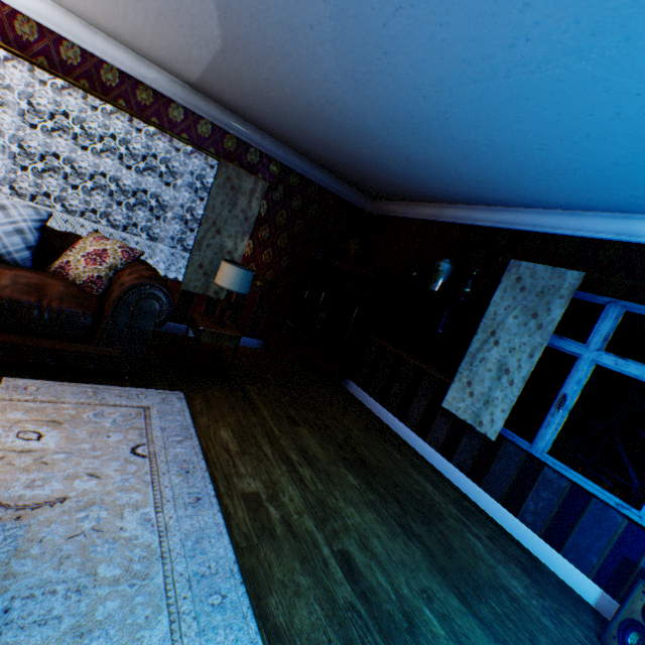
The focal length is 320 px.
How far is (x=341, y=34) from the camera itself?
212 cm

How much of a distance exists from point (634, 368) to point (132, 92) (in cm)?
594

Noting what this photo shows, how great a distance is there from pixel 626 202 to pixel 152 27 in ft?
14.6

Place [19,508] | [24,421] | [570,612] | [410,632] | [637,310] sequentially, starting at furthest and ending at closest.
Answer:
[637,310]
[570,612]
[24,421]
[410,632]
[19,508]

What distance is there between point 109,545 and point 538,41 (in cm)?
338

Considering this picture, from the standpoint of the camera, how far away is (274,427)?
3.44 m

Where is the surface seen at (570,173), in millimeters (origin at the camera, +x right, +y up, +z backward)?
(2045, 1223, -2654)

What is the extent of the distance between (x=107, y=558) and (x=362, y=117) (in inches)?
147

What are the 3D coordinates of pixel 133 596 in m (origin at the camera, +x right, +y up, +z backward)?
(-0.88, -1.27, -1.50)

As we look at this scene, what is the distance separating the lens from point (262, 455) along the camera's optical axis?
9.58 feet

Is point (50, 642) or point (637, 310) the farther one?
point (637, 310)

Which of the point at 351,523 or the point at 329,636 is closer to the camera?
the point at 329,636

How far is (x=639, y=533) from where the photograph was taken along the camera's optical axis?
254cm

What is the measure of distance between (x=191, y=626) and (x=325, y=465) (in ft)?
5.82

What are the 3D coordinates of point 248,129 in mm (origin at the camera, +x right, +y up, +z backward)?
(-1025, 2670, -4461)

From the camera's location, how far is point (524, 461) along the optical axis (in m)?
3.25

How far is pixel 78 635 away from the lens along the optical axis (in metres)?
1.31

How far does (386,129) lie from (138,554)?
12.3 ft

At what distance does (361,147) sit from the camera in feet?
12.3

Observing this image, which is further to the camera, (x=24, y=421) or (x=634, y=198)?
(x=634, y=198)

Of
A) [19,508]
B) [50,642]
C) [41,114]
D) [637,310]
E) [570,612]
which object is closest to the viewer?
[50,642]

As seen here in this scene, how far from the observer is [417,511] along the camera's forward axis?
2.99 metres

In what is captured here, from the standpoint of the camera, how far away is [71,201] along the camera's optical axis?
2495 centimetres
